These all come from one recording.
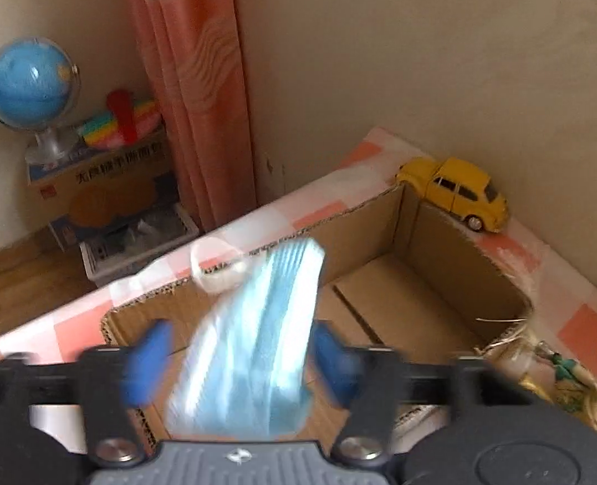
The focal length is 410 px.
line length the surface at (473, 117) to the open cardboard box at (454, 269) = 7.0in
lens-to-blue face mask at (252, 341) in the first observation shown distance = 5.0in
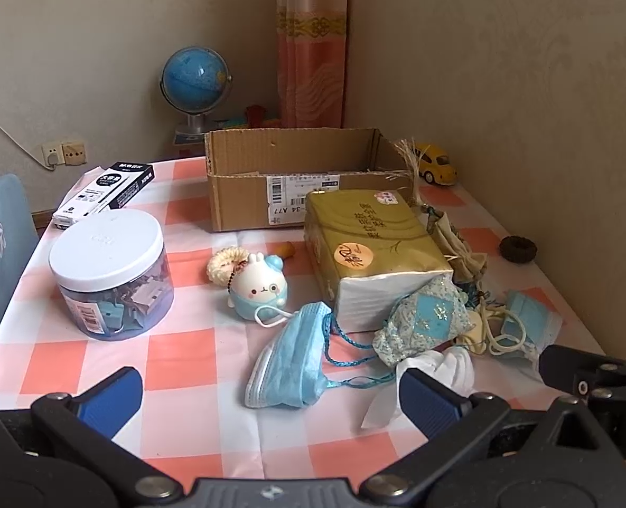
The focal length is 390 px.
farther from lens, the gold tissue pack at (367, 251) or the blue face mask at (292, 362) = The gold tissue pack
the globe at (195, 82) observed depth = 40.9in
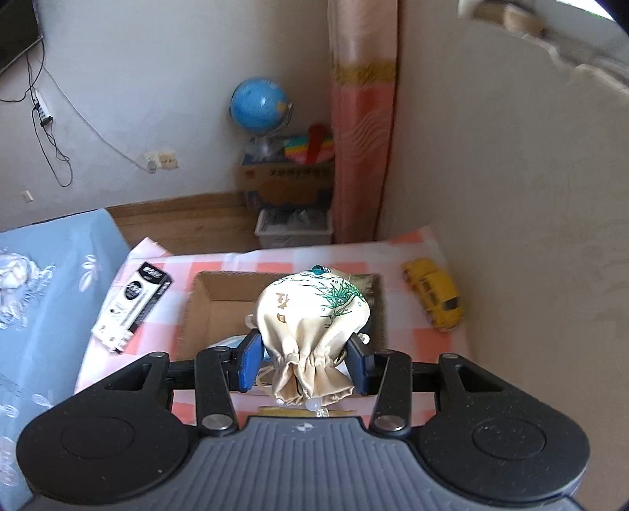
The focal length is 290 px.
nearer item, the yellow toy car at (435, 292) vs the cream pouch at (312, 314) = The cream pouch
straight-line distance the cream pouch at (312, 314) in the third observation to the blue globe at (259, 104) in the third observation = 34.9in
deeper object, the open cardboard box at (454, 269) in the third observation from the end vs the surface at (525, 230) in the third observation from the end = The surface at (525, 230) in the third observation from the end
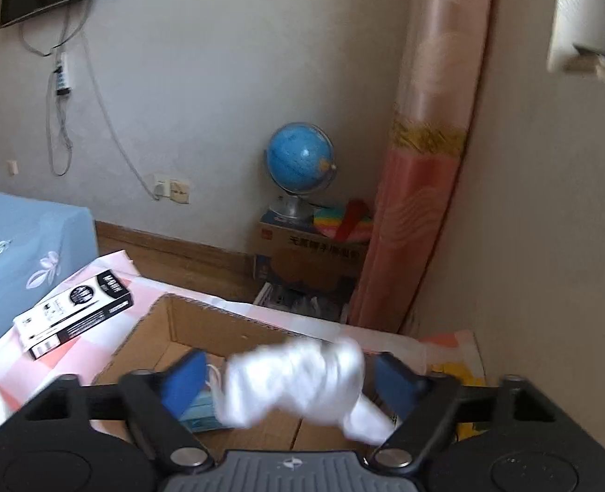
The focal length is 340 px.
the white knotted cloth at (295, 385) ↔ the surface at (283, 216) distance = 37.7in
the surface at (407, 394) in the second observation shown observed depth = 5.0in
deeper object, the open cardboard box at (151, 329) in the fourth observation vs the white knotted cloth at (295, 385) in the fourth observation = The open cardboard box
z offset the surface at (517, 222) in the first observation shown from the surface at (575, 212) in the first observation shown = 2.3in
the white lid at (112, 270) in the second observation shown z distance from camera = 10.1in
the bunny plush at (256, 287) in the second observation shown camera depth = 11.6in
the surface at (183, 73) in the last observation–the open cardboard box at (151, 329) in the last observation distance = 42.3in
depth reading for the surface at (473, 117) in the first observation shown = 14.5in
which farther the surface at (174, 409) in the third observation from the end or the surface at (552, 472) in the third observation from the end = The surface at (174, 409) in the third observation from the end
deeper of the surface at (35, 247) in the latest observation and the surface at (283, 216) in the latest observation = The surface at (283, 216) in the latest observation
